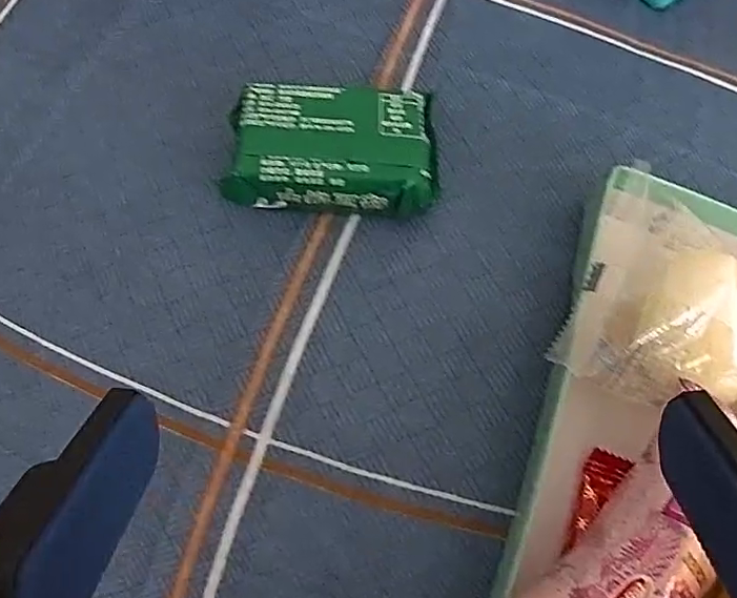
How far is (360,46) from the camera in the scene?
0.871 ft

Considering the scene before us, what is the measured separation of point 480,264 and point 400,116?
63mm

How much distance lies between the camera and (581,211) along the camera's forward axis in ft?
0.820

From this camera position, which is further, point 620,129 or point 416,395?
point 620,129

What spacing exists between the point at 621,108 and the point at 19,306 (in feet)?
0.872

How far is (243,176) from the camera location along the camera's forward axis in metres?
0.216

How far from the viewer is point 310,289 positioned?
23.0cm

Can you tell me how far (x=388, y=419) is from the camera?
217 mm

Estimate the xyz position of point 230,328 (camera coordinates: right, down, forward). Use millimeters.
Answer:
(-48, 11, 223)

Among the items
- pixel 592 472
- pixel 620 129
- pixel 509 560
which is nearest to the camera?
pixel 509 560

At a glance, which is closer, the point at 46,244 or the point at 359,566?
the point at 359,566

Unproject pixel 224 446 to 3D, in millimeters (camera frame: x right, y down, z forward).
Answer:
(-48, 50, 209)

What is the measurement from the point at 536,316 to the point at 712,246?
0.070 metres

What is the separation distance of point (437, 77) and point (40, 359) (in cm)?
19.6

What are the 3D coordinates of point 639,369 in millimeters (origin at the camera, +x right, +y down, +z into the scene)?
(84, 24, 189)

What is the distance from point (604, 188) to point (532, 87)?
0.068 meters

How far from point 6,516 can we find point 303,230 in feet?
0.587

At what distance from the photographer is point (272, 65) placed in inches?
10.20

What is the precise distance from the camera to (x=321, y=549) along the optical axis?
20.0cm

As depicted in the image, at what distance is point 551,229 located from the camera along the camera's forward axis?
9.68 inches

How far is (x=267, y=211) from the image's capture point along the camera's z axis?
0.239 metres

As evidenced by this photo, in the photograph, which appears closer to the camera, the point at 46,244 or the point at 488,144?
the point at 46,244

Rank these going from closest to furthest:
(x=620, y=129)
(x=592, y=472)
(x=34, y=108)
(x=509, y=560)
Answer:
(x=509, y=560) → (x=592, y=472) → (x=34, y=108) → (x=620, y=129)
